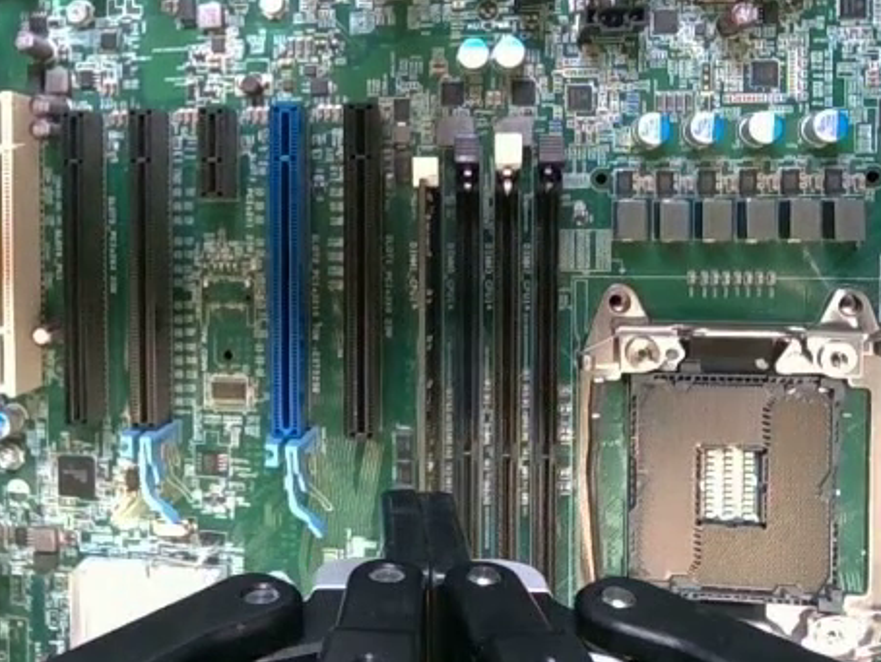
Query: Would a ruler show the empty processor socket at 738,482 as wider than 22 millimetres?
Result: yes
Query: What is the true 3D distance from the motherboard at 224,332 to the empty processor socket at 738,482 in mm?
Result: 144
